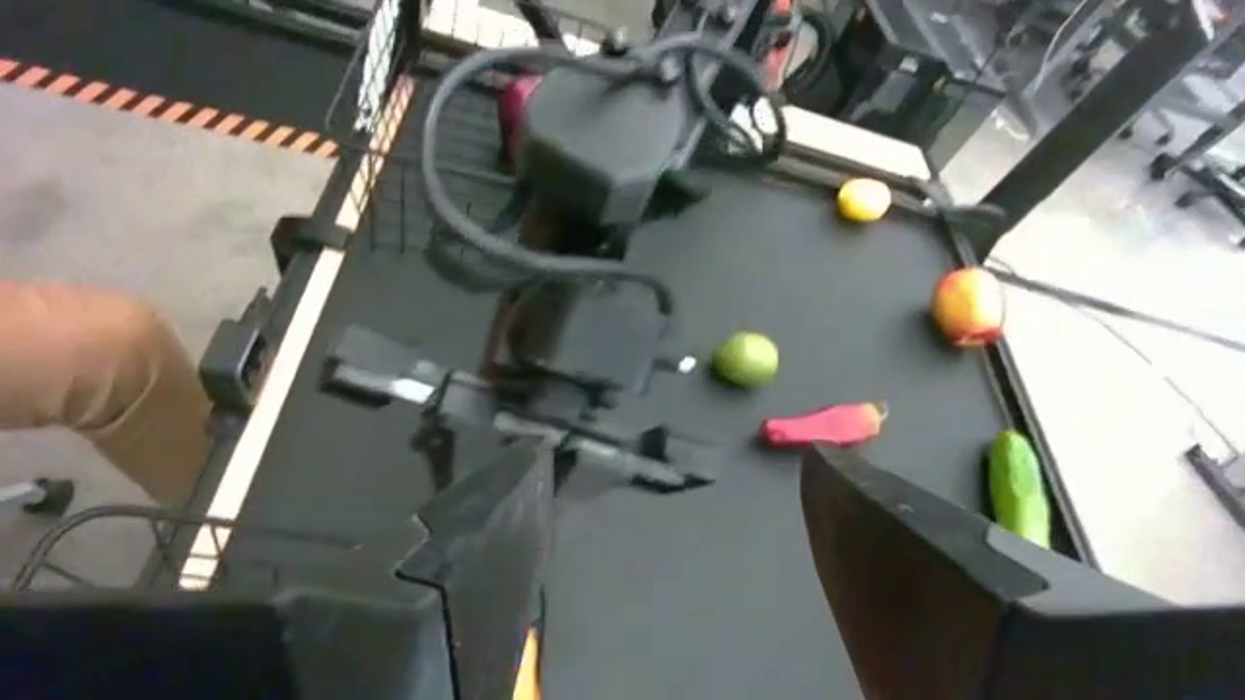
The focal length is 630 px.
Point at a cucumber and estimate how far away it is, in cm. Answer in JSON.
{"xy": [1018, 492], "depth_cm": 58.1}
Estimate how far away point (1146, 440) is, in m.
2.133
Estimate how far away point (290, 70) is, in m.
1.753
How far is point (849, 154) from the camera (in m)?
0.891
